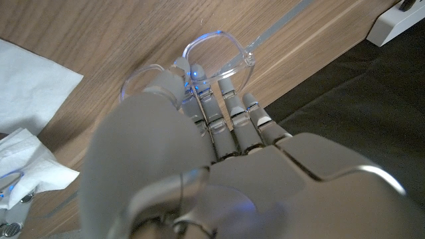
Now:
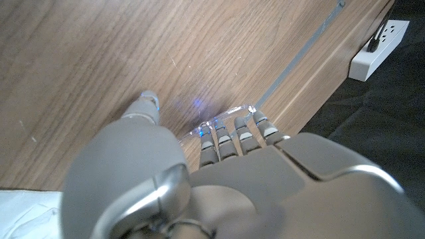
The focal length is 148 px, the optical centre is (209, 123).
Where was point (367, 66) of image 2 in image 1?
[391, 27]
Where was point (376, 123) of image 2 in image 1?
[369, 90]
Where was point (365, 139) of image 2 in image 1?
[353, 103]
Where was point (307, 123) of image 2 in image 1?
[309, 77]
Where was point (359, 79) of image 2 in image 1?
[375, 43]
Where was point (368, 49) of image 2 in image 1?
[401, 6]
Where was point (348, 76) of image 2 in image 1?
[366, 37]
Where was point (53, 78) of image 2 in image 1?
out of view
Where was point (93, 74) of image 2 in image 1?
out of view
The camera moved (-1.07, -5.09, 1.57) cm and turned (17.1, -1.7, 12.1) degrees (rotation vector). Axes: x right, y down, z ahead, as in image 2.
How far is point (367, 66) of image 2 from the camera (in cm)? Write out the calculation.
Same point in image 1: (391, 27)
Lens distortion: small, but non-square pixels can throw off triangulation
Estimated depth ~ 40.0 cm
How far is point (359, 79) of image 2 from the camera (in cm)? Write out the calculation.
Same point in image 1: (375, 43)
Lens distortion: small, but non-square pixels can throw off triangulation
Estimated depth ~ 44.3 cm
